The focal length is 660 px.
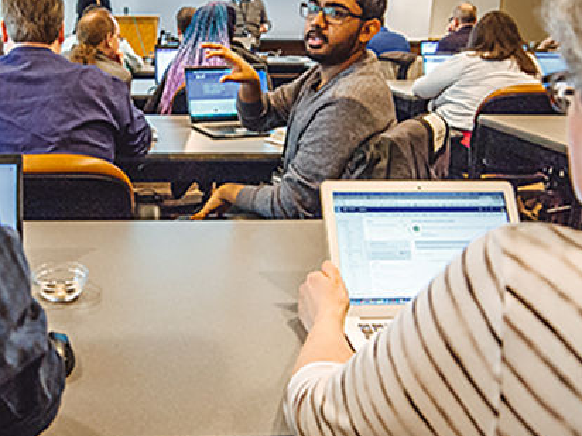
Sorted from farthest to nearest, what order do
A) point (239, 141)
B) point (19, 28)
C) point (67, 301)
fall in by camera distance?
point (239, 141) → point (19, 28) → point (67, 301)

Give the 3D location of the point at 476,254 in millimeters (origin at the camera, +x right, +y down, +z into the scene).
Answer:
(158, 30, 611)

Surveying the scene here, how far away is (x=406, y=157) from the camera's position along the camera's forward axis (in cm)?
161

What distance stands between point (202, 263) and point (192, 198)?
236 cm

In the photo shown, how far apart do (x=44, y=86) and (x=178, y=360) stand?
1.19 meters

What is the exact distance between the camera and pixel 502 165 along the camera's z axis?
353 cm

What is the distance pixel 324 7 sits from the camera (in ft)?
6.44

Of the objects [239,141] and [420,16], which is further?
[420,16]

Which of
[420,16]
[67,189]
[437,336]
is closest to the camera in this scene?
[437,336]

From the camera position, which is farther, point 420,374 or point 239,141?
point 239,141

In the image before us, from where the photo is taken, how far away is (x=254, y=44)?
6260 mm

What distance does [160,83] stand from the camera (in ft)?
11.8

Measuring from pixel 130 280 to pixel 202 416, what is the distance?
0.42 m

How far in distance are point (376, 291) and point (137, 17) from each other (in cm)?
496

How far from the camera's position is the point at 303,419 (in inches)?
30.0

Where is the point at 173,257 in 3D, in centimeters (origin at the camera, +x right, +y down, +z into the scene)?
(-24, 8, 131)

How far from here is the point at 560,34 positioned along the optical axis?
634 millimetres

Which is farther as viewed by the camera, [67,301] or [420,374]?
[67,301]

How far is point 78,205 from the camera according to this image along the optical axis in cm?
150

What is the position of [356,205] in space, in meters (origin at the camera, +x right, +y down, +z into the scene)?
(0.11, -0.02, 1.15)

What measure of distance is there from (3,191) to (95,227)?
0.30 metres

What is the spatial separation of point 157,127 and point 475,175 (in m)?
1.71

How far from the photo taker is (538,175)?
144 inches
